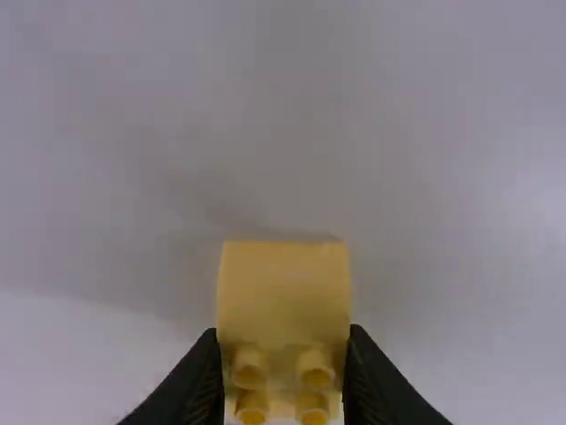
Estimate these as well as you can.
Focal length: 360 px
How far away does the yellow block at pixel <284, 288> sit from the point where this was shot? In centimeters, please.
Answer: 8.2
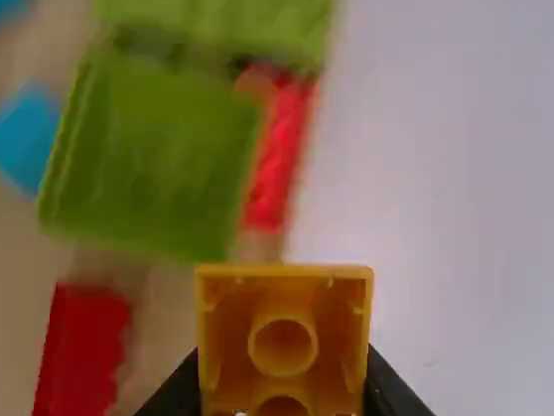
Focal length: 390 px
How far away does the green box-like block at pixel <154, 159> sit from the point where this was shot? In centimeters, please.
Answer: 13.3
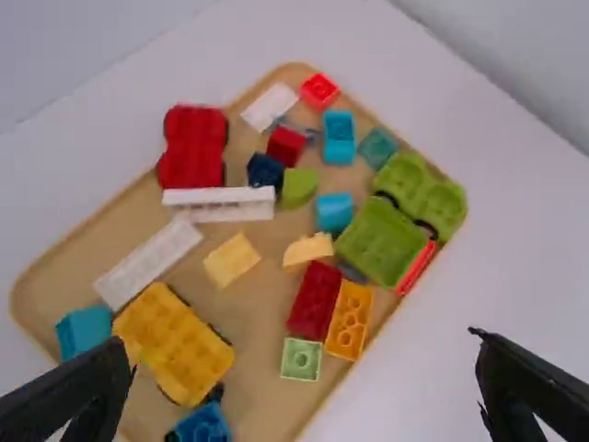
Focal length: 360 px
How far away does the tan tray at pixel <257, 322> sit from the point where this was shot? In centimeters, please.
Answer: 32.4
